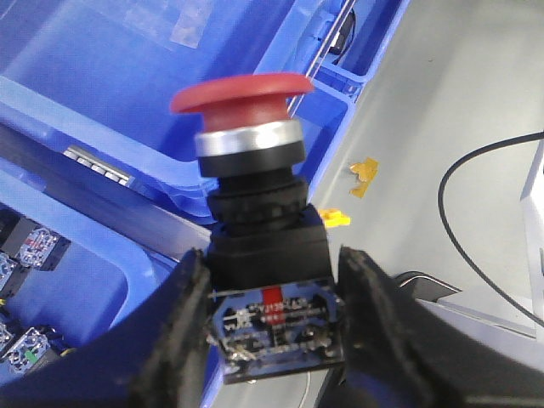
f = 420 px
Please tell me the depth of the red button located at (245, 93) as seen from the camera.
approximately 98 millimeters

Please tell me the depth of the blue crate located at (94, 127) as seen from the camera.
approximately 256 millimeters

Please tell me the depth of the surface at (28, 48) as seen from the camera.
approximately 422 millimeters

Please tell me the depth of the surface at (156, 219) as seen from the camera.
approximately 388 millimeters

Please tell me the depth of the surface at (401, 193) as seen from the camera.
approximately 1141 millimeters

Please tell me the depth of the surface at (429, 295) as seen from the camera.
approximately 1056 millimeters

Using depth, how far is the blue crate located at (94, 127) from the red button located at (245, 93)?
approximately 189 millimeters

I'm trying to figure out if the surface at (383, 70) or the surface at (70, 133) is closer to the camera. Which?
the surface at (70, 133)

